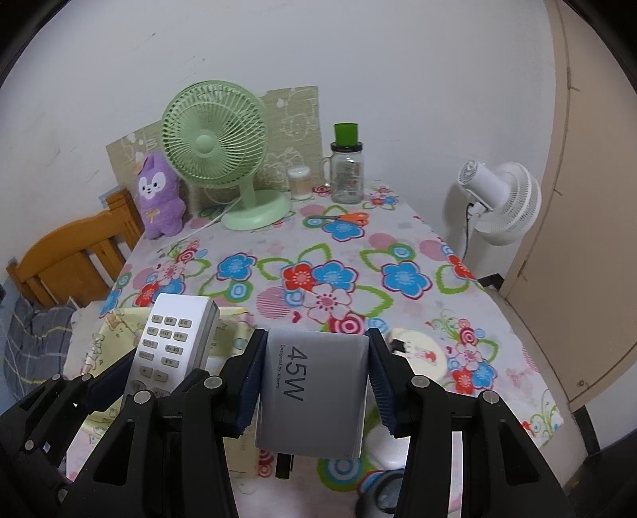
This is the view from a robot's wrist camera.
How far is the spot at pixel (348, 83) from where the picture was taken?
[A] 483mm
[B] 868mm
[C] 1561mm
[A]

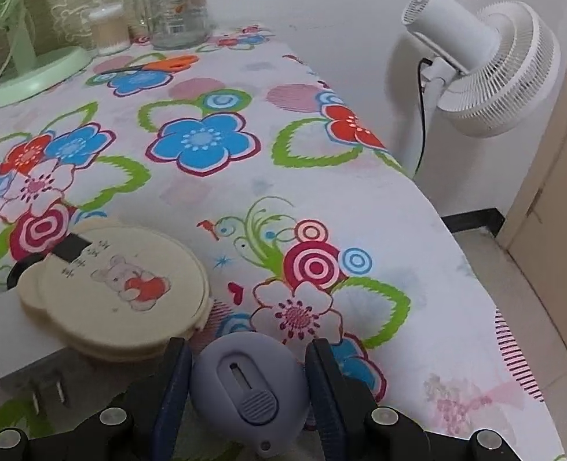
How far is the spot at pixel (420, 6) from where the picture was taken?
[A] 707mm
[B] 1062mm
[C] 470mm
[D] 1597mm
[C]

